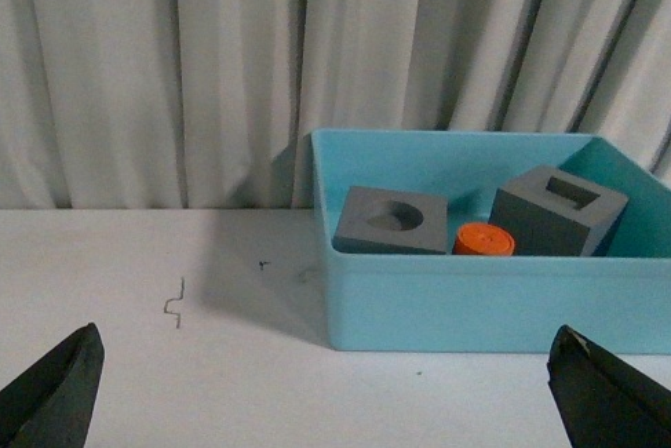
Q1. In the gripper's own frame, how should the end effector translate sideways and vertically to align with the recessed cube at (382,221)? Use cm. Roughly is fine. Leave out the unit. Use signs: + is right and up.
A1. 10, -18

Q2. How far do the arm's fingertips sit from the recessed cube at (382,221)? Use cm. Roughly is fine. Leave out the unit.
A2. 40

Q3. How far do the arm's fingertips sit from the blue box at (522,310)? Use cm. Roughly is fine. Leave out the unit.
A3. 38

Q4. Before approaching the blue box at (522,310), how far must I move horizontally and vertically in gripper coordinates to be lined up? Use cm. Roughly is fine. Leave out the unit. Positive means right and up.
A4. 19, -21

